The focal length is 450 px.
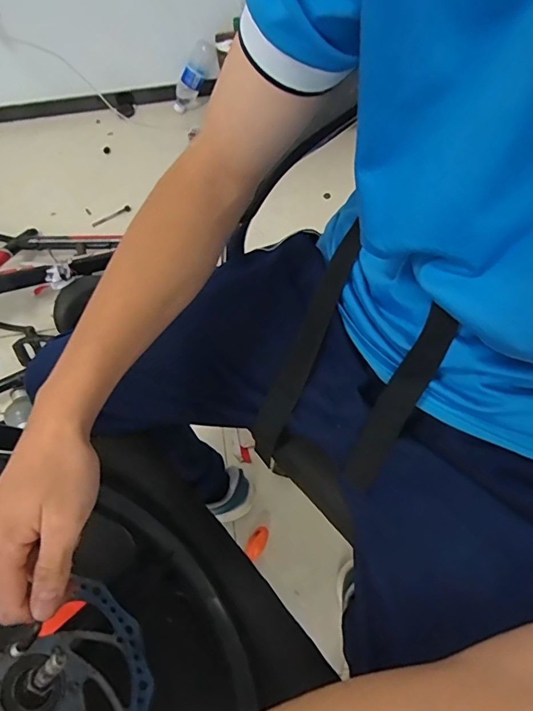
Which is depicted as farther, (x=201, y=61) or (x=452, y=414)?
(x=201, y=61)

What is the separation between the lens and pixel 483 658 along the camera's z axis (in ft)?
0.592

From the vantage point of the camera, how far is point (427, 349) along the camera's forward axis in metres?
0.381

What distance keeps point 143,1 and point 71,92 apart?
0.348 metres

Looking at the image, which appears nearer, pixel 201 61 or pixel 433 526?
pixel 433 526

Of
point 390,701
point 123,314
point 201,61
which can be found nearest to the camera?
point 390,701

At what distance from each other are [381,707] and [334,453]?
30.5cm

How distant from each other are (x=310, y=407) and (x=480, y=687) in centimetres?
31.7

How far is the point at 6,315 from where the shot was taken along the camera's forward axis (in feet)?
3.628

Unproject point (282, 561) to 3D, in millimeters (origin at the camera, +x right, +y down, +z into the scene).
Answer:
(32, 400, 884)

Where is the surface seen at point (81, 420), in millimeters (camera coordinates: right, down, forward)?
(-125, 44, 307)

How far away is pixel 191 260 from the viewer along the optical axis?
1.162 ft

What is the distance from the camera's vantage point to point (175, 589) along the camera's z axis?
0.444 metres

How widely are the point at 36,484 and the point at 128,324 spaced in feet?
0.401

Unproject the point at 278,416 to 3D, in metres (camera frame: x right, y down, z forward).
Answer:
(0.013, 0.065, 0.485)

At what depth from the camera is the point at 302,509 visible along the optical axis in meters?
0.911

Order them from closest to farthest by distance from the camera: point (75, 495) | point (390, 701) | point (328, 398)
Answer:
point (390, 701) → point (75, 495) → point (328, 398)

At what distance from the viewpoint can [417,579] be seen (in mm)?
395

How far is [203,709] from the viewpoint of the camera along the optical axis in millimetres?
374

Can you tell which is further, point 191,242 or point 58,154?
point 58,154

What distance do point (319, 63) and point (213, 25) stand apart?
1.361m

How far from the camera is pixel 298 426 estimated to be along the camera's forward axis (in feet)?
1.614

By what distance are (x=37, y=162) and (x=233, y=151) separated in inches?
50.95
